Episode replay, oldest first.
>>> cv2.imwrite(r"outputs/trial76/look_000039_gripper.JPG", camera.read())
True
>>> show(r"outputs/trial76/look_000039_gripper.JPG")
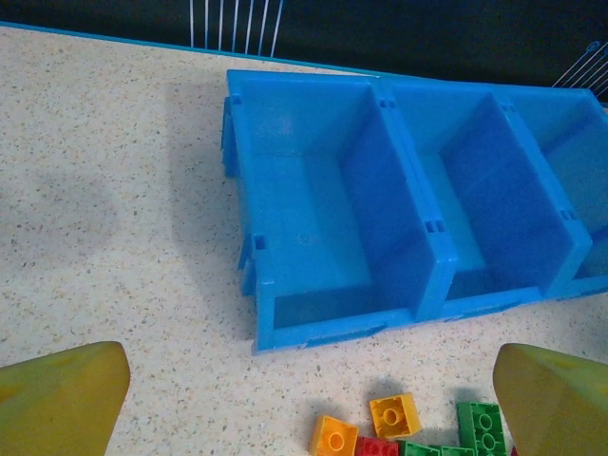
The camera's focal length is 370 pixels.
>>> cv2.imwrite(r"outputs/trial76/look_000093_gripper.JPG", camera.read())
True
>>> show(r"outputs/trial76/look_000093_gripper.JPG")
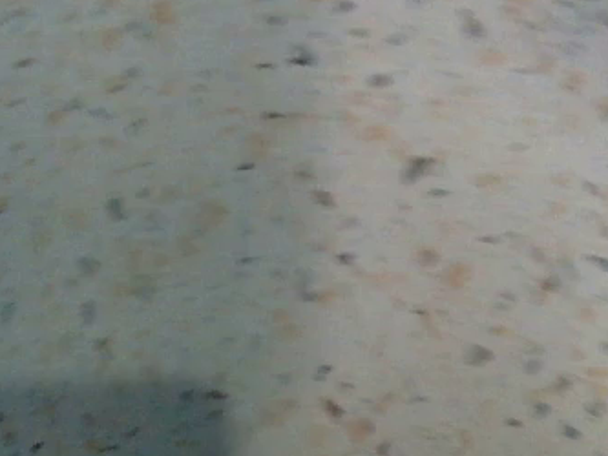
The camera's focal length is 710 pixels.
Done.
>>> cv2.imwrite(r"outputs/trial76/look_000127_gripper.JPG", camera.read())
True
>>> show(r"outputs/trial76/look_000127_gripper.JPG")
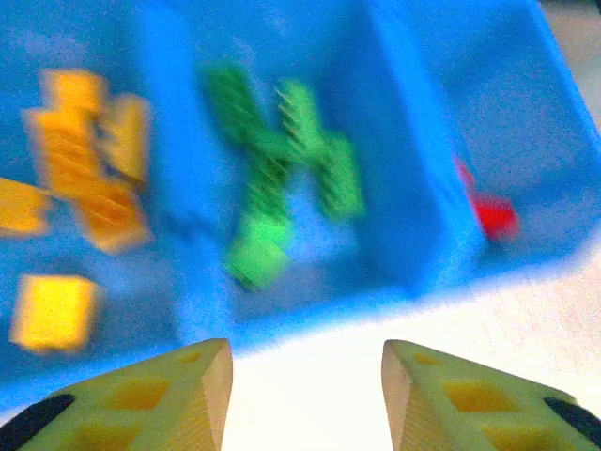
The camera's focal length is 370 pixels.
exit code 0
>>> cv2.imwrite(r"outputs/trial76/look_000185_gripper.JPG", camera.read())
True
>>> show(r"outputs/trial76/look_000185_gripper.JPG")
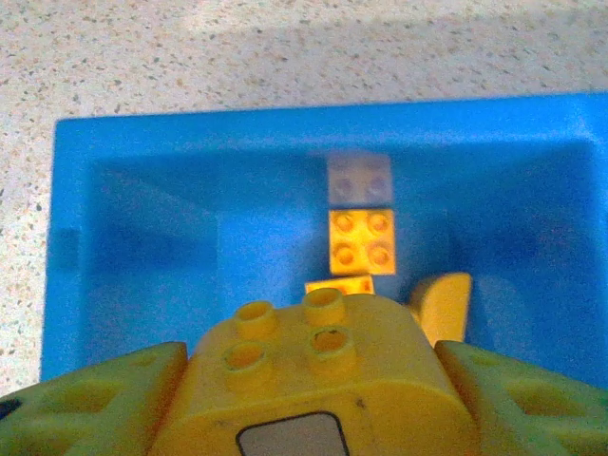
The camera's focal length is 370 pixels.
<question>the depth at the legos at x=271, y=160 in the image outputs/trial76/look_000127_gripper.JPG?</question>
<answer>~26.8 centimeters</answer>
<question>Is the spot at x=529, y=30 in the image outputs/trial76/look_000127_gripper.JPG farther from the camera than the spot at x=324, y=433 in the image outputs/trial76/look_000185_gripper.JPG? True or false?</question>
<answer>True</answer>
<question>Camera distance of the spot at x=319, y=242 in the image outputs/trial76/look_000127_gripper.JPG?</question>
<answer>~30.4 centimeters</answer>
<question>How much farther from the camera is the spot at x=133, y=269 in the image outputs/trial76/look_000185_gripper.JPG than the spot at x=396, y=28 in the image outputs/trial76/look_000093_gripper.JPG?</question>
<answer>2.7 centimeters</answer>
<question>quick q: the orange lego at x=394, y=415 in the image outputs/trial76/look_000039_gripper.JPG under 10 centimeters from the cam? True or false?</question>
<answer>False</answer>
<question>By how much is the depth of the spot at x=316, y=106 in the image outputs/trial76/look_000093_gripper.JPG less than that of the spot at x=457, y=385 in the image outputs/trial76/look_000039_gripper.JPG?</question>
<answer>26.4 centimeters</answer>
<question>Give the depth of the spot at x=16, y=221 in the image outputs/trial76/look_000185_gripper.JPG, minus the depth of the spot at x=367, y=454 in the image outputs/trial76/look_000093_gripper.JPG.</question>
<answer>12.4 centimeters</answer>
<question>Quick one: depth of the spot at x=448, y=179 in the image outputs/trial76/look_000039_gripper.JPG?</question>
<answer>~48.2 centimeters</answer>
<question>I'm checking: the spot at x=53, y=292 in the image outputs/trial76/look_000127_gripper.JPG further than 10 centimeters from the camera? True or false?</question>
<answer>True</answer>
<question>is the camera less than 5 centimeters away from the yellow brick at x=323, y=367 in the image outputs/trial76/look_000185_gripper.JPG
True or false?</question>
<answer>False</answer>
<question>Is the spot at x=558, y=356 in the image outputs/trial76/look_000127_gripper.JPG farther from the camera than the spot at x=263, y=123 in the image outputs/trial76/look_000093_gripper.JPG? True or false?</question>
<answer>True</answer>
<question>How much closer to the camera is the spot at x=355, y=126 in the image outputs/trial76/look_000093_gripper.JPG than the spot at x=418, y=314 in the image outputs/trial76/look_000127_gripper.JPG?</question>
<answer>21.5 centimeters</answer>
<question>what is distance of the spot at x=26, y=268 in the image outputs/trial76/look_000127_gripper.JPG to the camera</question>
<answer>~24.2 centimeters</answer>
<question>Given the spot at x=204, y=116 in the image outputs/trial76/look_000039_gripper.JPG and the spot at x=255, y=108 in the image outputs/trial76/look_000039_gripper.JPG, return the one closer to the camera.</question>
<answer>The spot at x=255, y=108 in the image outputs/trial76/look_000039_gripper.JPG</answer>
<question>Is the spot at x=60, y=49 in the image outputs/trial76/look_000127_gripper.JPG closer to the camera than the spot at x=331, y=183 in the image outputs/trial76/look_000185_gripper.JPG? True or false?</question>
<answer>False</answer>
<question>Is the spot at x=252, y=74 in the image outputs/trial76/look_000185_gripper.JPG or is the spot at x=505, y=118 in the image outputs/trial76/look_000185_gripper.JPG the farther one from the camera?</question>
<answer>The spot at x=252, y=74 in the image outputs/trial76/look_000185_gripper.JPG</answer>
